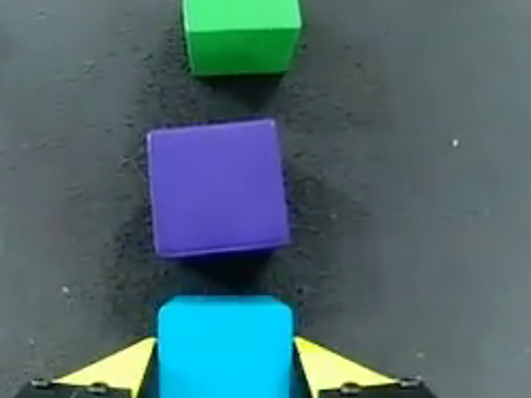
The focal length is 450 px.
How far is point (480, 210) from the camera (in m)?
0.13
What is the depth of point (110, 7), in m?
0.14
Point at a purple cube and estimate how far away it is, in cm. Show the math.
Location: (219, 189)
Edges: (150, 196), (283, 183)
Apparent size = √((283 − 150)² + (196 − 183)²) = 134 px
True size ≈ 3.0 cm
Distance = focal length × true size / apparent size = 450 × 3.0 / 134 = 10.1 cm
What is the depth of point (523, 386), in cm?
11.9
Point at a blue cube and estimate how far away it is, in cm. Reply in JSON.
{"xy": [223, 364], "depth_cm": 9.9}
